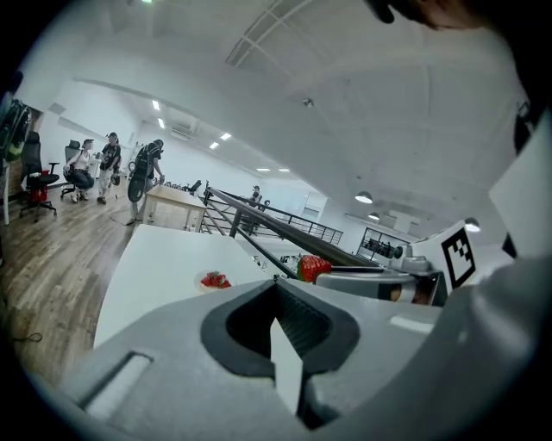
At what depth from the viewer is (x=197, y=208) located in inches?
62.95

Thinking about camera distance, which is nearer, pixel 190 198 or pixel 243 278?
pixel 243 278

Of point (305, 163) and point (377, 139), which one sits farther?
point (305, 163)

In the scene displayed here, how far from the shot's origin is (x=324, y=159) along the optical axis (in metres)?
3.760

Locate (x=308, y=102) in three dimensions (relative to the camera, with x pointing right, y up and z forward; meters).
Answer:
(0.529, 1.892, 1.639)

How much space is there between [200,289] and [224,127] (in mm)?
2739

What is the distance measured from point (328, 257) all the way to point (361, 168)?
4.619 m

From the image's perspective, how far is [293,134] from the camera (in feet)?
9.478

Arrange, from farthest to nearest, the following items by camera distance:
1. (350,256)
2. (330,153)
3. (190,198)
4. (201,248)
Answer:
(330,153) → (190,198) → (201,248) → (350,256)

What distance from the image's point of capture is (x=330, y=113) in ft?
7.621

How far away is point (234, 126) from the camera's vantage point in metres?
2.178

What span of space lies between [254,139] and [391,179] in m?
4.574

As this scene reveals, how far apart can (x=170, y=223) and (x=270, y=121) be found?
10.132 feet

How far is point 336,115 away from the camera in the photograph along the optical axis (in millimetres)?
2328

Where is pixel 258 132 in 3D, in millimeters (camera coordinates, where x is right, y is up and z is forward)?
(-372, 1905, 2517)

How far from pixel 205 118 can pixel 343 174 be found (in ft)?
15.310

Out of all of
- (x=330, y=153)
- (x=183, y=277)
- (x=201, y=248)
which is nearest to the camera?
(x=183, y=277)

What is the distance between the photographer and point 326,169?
4075 mm

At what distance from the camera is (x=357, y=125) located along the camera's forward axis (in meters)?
2.329

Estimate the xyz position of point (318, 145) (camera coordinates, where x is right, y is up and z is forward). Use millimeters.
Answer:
(1232, 2121, 3317)

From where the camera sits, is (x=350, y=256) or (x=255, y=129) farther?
(x=255, y=129)

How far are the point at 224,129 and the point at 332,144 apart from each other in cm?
288.9

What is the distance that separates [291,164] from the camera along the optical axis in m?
3.447
